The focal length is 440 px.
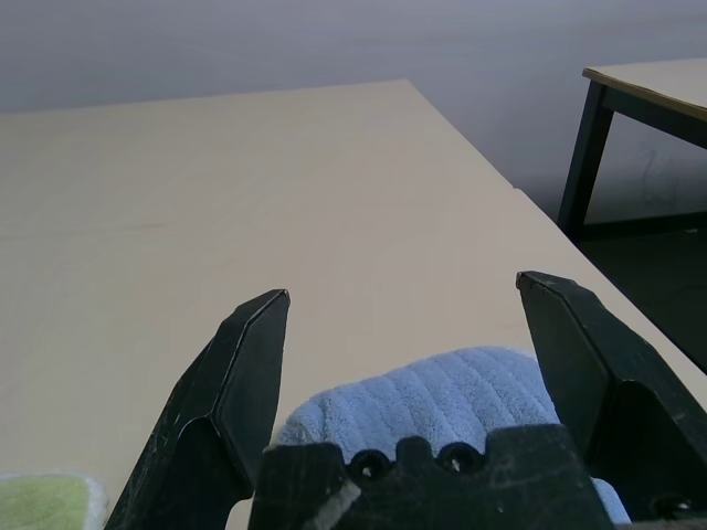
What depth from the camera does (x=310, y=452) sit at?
67mm

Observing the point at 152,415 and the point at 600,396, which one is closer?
the point at 600,396

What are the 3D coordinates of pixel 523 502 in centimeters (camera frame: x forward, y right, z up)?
(5.8, 2.3, -3.2)

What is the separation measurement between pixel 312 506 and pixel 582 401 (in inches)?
2.38

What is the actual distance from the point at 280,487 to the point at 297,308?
0.25m

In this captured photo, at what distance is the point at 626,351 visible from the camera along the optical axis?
0.273ft

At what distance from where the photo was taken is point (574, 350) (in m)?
0.09

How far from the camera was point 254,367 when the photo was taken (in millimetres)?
101

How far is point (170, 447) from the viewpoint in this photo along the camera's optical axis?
73 mm

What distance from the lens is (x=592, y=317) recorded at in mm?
93

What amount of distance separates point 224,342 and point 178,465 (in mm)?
29

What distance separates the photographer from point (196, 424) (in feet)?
0.26

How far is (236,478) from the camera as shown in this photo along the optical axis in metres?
0.09

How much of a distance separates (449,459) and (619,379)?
0.04m

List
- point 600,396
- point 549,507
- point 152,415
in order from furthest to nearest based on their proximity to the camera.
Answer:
1. point 152,415
2. point 600,396
3. point 549,507

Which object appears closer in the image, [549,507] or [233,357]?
[549,507]

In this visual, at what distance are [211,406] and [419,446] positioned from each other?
39 mm

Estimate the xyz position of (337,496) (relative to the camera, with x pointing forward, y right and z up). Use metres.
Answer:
(0.061, -0.001, -0.033)

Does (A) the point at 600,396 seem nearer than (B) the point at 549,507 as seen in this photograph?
No

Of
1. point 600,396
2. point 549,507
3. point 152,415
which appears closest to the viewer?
point 549,507

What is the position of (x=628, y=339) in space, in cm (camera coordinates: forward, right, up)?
(8.6, 5.6, -1.5)

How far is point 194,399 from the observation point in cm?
8.2
